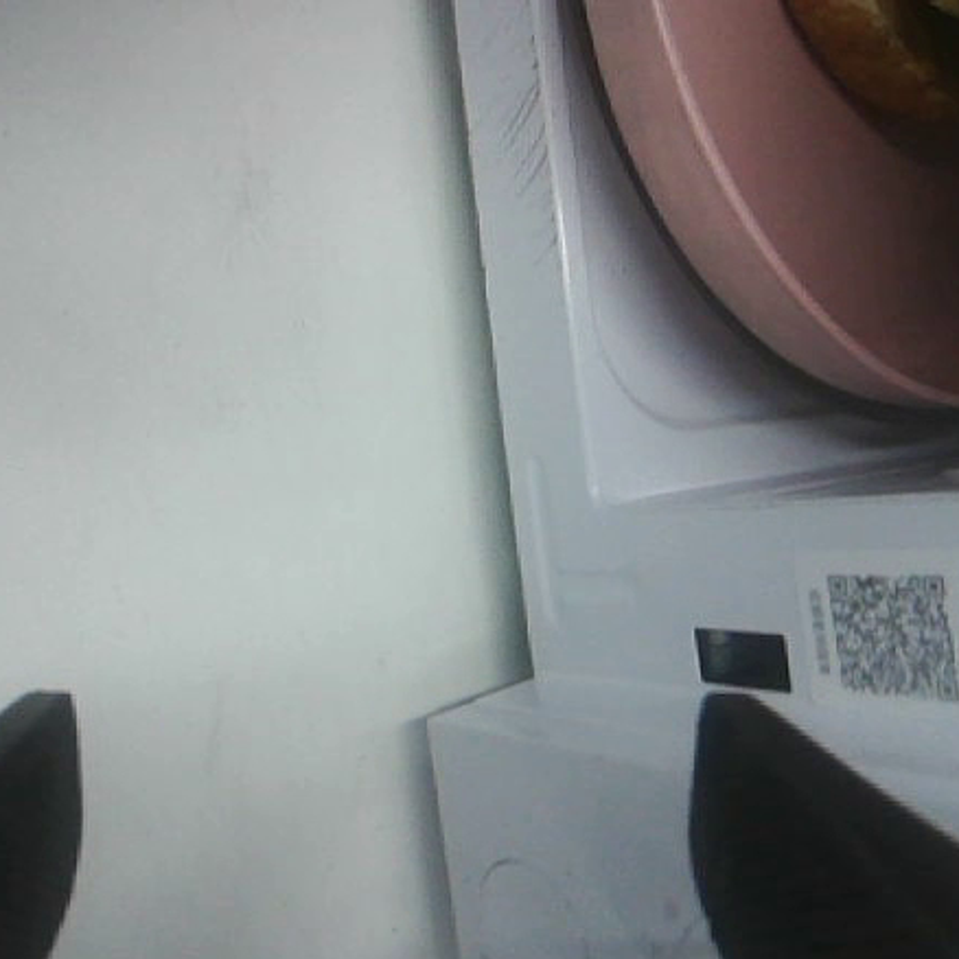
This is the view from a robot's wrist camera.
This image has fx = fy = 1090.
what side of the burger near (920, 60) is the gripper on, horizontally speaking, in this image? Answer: Left.
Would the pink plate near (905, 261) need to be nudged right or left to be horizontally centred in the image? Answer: Left.
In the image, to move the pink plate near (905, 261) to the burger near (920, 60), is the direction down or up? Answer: Up.
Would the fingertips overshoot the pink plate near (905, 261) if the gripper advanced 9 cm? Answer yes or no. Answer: No.
